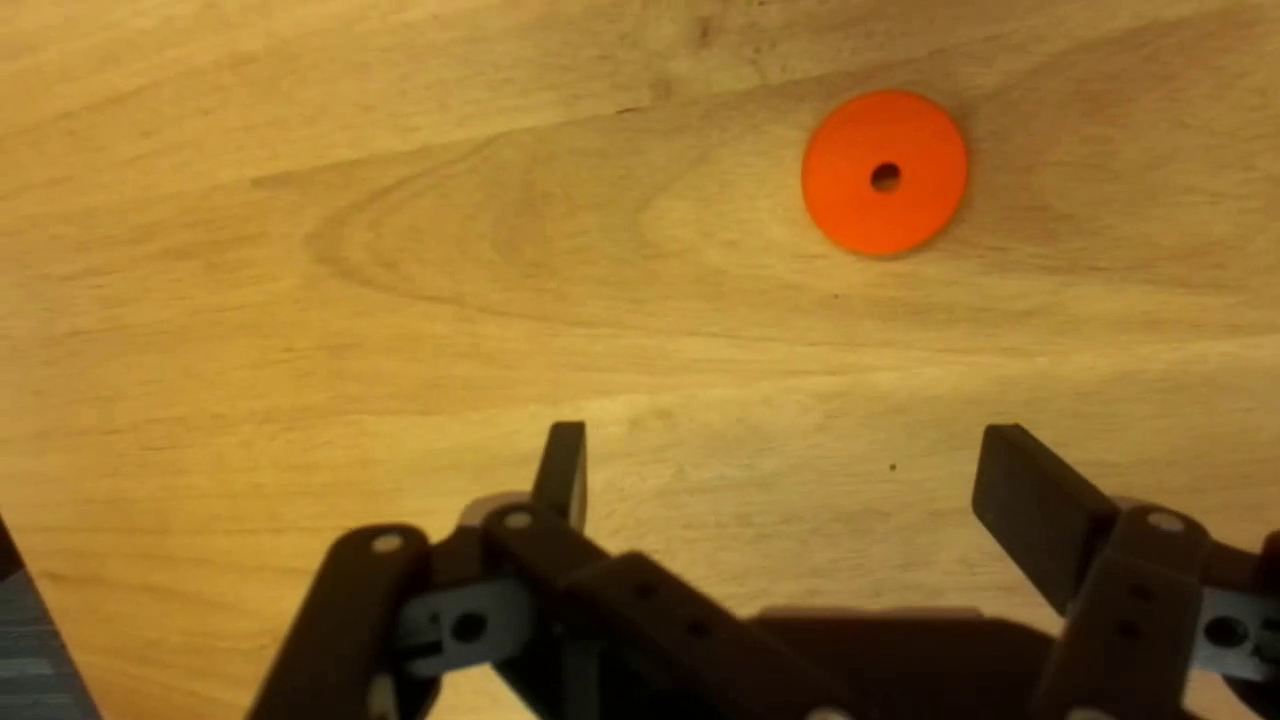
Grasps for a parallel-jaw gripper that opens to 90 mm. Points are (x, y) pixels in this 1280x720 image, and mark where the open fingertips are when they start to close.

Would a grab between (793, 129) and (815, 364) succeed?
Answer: No

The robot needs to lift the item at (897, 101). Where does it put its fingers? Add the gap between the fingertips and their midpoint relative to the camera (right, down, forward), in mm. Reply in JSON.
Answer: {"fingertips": [[794, 266], [974, 66]], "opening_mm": 59, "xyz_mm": [56, -46, 175]}

